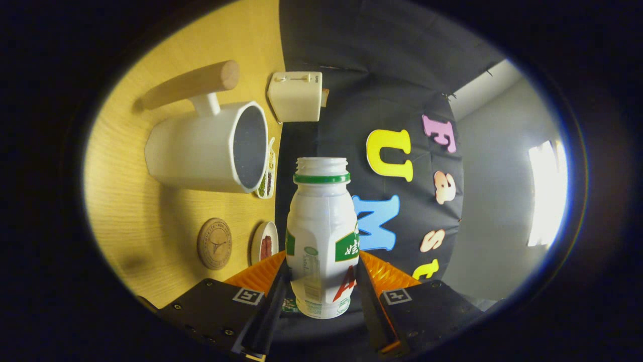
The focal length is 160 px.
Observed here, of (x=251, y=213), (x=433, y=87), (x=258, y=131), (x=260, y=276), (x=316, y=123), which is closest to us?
(x=260, y=276)

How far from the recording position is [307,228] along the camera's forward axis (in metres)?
0.100

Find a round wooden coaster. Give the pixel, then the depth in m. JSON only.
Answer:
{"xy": [214, 243], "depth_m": 0.179}

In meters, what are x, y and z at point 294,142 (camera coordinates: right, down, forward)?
(-0.164, -0.275, 0.841)

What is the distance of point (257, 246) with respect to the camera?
0.310 meters

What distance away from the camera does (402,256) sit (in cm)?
86.2

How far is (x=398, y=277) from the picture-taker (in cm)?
9.0

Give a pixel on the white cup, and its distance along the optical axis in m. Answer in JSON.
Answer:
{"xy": [208, 148], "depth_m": 0.076}

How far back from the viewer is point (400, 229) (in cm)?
87.2

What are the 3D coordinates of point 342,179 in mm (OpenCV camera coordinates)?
(11, -6, 105)

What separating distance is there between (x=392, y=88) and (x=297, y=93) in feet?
3.317

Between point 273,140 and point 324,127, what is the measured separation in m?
0.430

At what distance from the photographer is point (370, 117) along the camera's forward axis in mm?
930

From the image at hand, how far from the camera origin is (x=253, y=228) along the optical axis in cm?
35.8

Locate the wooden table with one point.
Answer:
(130, 201)

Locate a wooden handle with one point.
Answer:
(193, 84)

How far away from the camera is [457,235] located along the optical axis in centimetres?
94.6

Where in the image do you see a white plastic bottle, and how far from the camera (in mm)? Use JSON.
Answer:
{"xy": [322, 231], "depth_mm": 99}

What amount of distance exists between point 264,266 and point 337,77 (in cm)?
127.9

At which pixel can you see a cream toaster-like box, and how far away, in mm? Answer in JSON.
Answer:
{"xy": [296, 95], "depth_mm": 424}

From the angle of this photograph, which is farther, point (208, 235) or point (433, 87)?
point (433, 87)

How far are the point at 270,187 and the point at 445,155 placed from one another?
124.1 cm
